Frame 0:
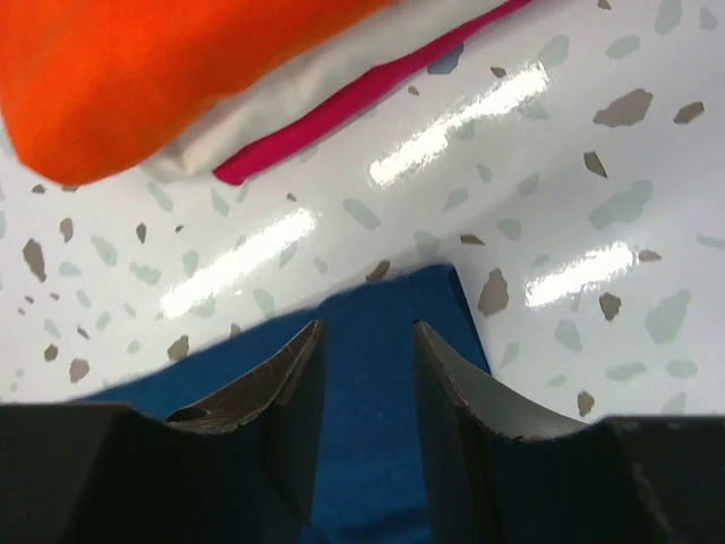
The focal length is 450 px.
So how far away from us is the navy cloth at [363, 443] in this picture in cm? 23.7 cm
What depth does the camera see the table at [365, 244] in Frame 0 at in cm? 20.8 cm
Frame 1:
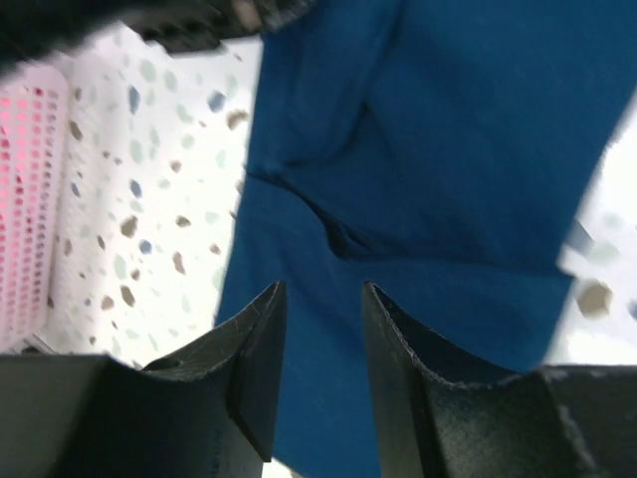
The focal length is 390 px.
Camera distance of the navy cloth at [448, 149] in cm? 21.0 cm
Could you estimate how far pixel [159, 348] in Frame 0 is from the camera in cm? 25.2 cm
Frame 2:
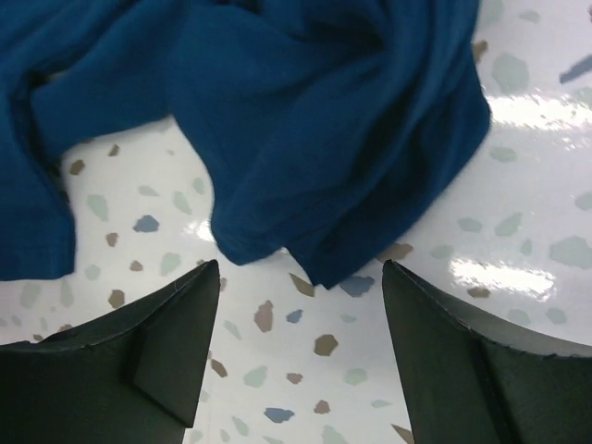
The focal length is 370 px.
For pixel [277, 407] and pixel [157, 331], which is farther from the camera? pixel [277, 407]
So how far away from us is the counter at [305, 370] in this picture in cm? 21.7 cm
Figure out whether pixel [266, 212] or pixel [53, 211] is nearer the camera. pixel [266, 212]
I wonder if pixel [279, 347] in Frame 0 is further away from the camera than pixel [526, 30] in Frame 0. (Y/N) Y
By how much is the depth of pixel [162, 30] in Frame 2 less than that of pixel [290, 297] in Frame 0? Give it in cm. 6.0 cm
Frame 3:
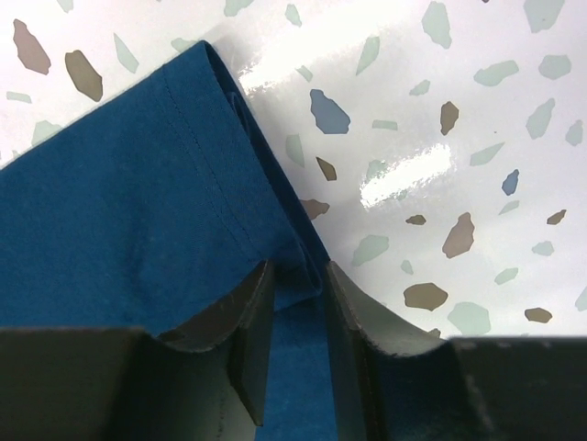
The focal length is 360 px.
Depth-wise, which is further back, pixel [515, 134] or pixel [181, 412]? pixel [515, 134]
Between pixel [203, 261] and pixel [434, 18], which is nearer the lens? pixel [434, 18]
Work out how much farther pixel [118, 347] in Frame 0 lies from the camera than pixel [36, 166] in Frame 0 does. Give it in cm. 10.0 cm
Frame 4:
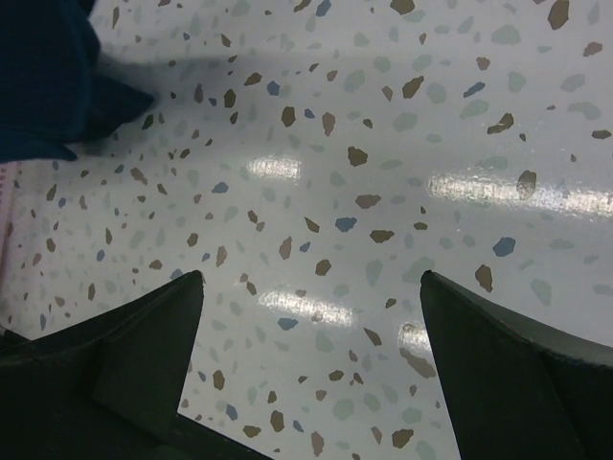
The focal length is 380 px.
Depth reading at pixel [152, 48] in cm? 41.4 cm
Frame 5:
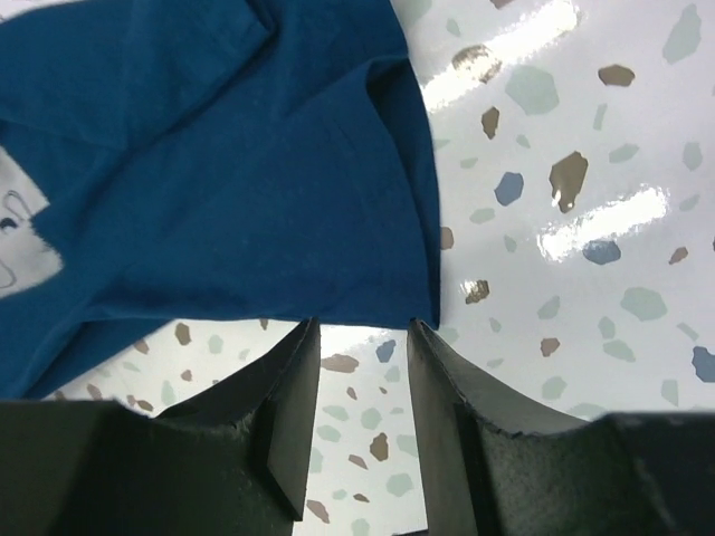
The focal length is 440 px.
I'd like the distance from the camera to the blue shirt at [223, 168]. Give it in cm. 24.0 cm
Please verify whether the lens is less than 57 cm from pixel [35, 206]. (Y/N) Y
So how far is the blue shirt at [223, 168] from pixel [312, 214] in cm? 5.9 cm
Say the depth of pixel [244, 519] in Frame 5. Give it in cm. 6.6 cm
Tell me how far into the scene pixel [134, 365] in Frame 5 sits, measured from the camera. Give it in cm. 31.0 cm
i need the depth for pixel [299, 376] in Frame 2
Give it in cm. 21.9 cm
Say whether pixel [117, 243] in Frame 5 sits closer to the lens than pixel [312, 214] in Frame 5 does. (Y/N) N
